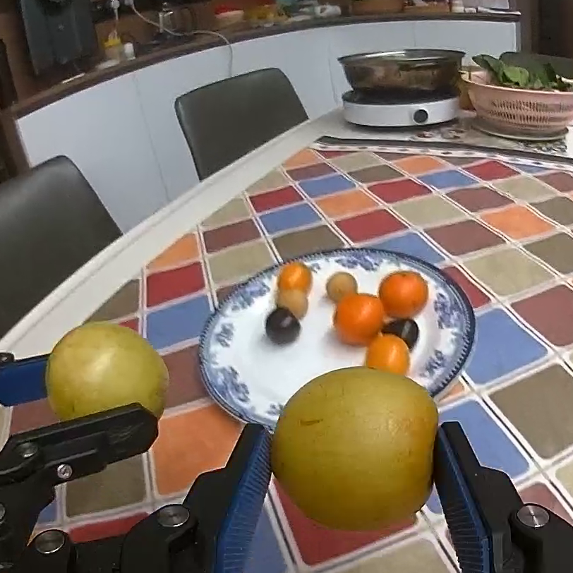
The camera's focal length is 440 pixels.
the fruit at (x=354, y=436) width estimate - 4.2 cm
estimated depth of the plate at (x=252, y=376) - 31.5 cm
